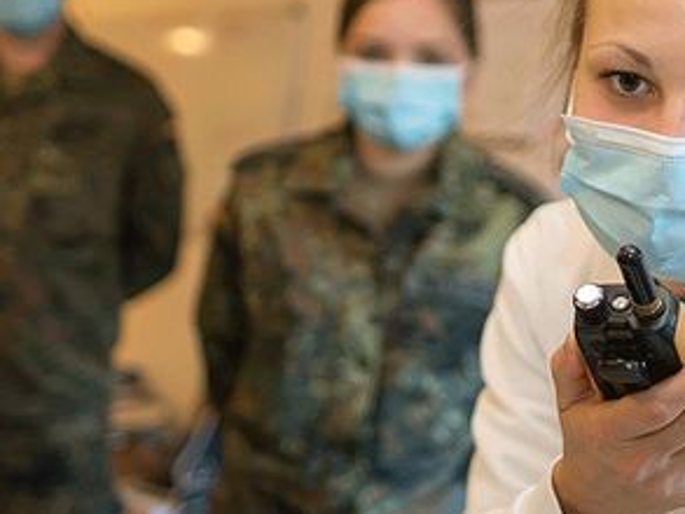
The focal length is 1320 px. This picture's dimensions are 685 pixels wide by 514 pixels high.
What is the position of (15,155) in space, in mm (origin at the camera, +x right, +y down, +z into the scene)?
(-541, -168, 2228)

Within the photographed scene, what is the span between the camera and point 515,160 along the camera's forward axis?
113 inches

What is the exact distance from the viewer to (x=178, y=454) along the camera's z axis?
316 centimetres

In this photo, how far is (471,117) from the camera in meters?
2.96

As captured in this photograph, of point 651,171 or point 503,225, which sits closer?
point 651,171

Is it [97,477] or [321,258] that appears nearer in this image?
[321,258]

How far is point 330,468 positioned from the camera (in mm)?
1750

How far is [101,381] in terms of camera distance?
2.27m

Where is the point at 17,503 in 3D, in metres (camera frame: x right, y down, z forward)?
(-0.53, 0.40, 2.17)

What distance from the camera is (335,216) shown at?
1839 mm

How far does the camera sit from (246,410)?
182 centimetres

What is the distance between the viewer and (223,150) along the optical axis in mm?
3562

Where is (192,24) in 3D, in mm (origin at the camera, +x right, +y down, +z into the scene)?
(-404, -631, 3636)

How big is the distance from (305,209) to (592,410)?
1089mm

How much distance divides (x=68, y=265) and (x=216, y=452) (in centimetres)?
92

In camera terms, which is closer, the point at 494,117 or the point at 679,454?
the point at 679,454

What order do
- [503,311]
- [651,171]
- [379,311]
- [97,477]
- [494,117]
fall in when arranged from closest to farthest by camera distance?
[651,171]
[503,311]
[379,311]
[97,477]
[494,117]

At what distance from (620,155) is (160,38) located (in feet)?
9.71

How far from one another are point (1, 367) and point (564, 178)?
4.74ft

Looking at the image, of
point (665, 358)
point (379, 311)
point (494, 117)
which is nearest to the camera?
point (665, 358)

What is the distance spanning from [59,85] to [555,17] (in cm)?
133

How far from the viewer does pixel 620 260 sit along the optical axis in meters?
0.70

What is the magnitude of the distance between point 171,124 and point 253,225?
538 millimetres
